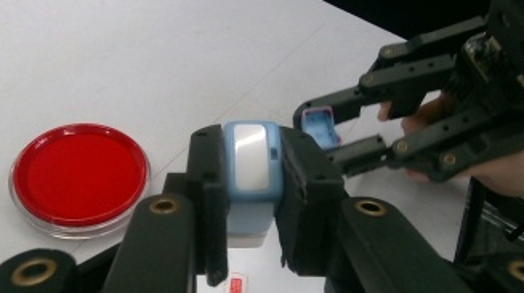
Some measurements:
breadth of the round red ink dish: 75 millimetres
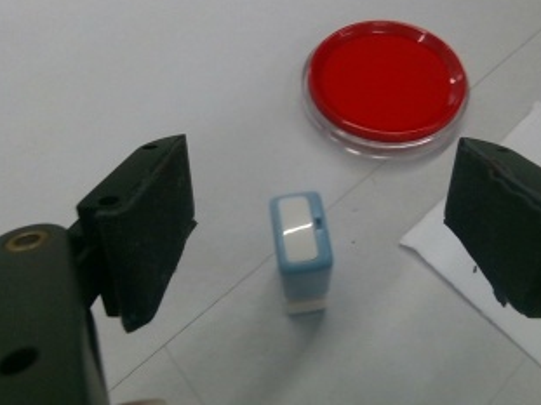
breadth of the round red dish: 74 millimetres
